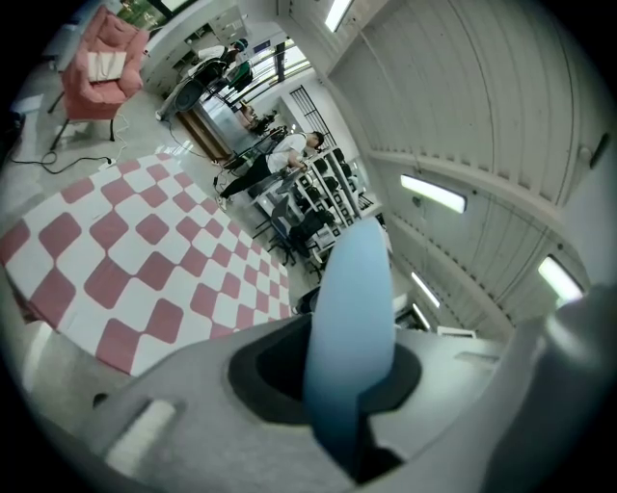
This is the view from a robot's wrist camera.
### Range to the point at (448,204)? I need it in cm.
146.3 centimetres

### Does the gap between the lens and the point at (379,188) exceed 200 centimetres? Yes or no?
Yes

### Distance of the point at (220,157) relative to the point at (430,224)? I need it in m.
4.471 metres

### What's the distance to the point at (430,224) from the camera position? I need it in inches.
106.6 inches

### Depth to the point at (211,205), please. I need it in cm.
51.7 centimetres

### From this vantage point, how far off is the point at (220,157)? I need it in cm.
217.2 centimetres

